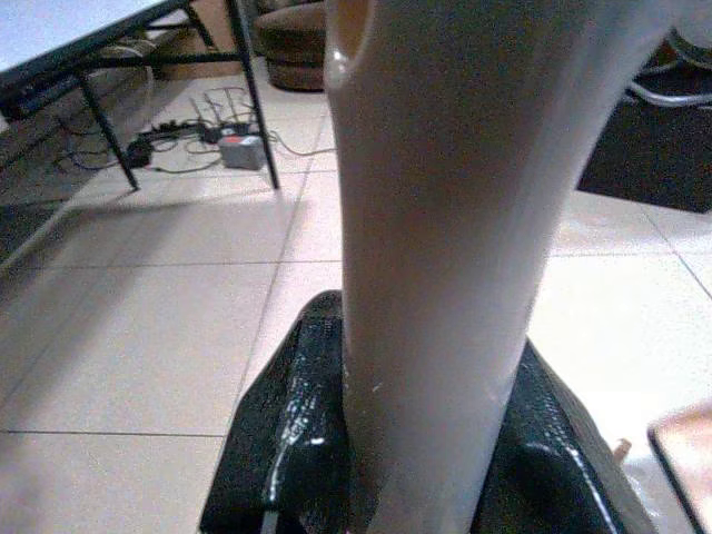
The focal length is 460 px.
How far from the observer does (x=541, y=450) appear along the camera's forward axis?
5.5 cm

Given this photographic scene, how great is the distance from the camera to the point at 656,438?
0.638 meters

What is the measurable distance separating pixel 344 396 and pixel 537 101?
44mm

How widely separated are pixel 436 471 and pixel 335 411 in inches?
0.58

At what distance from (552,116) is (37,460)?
1.076 m

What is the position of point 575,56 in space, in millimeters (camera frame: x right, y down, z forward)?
(25, -24, 51)

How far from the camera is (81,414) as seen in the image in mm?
906

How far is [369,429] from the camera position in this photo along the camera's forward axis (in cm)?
6.0

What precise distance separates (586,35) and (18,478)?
1.087 metres

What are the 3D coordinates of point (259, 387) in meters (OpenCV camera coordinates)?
(-0.014, 0.017, 0.063)

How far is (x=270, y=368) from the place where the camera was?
2.59 inches

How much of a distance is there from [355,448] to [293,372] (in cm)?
1.4

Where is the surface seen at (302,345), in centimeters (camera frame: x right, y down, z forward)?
(-0.8, 1.1, 6.4)

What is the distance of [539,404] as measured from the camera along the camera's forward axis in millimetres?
60

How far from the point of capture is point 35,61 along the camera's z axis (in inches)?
22.49

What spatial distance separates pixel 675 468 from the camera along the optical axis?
607 mm

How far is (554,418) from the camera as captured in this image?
0.058 meters

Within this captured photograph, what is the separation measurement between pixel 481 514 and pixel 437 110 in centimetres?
5.7
